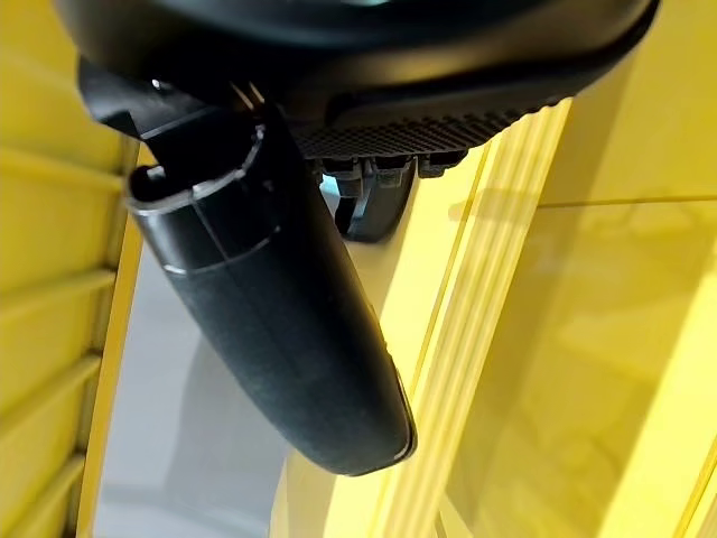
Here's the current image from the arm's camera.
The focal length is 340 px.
Operator: Measure the surface at column 392, row 425 to the surface at column 357, row 128, straight line.
A. 2.6 cm
B. 6.4 cm
C. 4.0 cm
D. 1.6 cm
Robot: B. 6.4 cm
Operator: Please report the distance between the lens and the surface at column 392, row 425.
A. 13.8 cm
B. 7.7 cm
Robot: B. 7.7 cm
Operator: Let me know the depth of the surface at column 459, row 334.
A. 20.8 cm
B. 12.6 cm
C. 7.6 cm
D. 4.6 cm
Robot: A. 20.8 cm
Operator: How far into the scene is the surface at column 357, row 128, counting from the camera?
A. 12.1 cm
B. 6.4 cm
Robot: B. 6.4 cm
Operator: Range to the surface at column 399, row 433?
A. 11.9 cm
B. 26.0 cm
C. 8.0 cm
D. 17.6 cm
Robot: C. 8.0 cm
Operator: Depth to the surface at column 129, row 80, please.
A. 9.1 cm
B. 4.9 cm
Robot: B. 4.9 cm
Operator: Let me know whether the surface at column 565, row 91 is farther from the camera than 8 cm.
A. Yes
B. No
Robot: B. No
Operator: From this vantage point, how far off is the surface at column 555, row 33?
A. 2.1 cm
B. 4.8 cm
C. 3.2 cm
D. 1.4 cm
Robot: B. 4.8 cm
